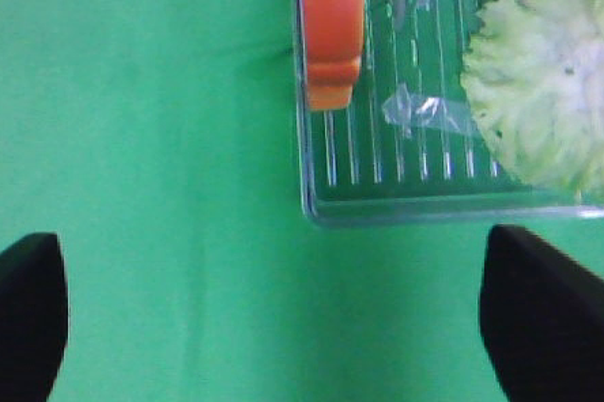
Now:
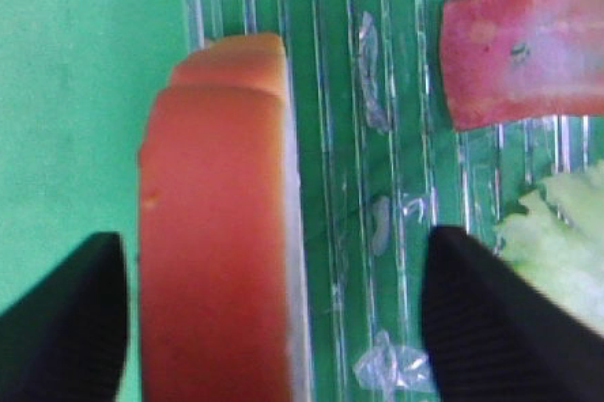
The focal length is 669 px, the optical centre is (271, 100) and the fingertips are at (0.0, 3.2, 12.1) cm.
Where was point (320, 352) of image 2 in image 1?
[360, 97]
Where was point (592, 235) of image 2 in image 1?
[543, 10]
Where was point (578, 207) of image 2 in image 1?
out of view
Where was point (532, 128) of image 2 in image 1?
out of view
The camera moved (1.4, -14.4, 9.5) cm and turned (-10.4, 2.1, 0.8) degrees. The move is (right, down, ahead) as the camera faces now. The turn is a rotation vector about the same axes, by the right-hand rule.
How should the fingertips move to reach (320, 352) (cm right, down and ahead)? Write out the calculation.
Same point in image 1: (360, 97)
Lens distortion: small
Corrected for the turn = (360, 97) rotated by (10.4, -2.1, -0.8) degrees = (336, -27)
Shift in y = -27 - 352 = -379 px
Pixels from centre = -27 - 100 = -127 px
Depth = (focal length * move down - pixels from centre * move ahead) / shift = (669 * (-14.4) - (-127) * 9.5) / (-379) = (-9633.6 - (-1206.5)) / (-379) = -8427.1 / (-379) = 22.2 cm
Right of the camera = (x - centre x) * depth / focal length = (320 - 271) * 22.2 / 669 = 1.6 cm
Down from the camera = (y - centre y) * depth / focal length = (352 - 100) * 22.2 / 669 = 8.4 cm
From the fingertips = (right, down, depth) - fingertips = (1.6, 8.4, 22.2) - (0.0, 3.2, 12.1) = (1.6, 5.2, 10.1) cm
Between the fingers? no
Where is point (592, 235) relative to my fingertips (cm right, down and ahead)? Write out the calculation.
Same point in image 1: (543, 10)
Lens distortion: small
Corrected for the turn = (543, 10) rotated by (10.4, -2.1, -0.8) degrees = (523, -120)
Shift in y = -120 - 235 = -355 px
Pixels from centre = -120 - 100 = -220 px
Depth = (focal length * move down - pixels from centre * move ahead) / shift = (669 * (-14.4) - (-220) * 9.5) / (-355) = (-9633.6 - (-2090)) / (-355) = -7543.6 / (-355) = 21.2 cm
Right of the camera ~ 10.0 cm
Down from the camera ~ 4.2 cm
From the fingertips = (right, down, depth) - fingertips = (10.0, 4.2, 21.2) - (0.0, 3.2, 12.1) = (10.0, 1.0, 9.1) cm
Between the fingers? no
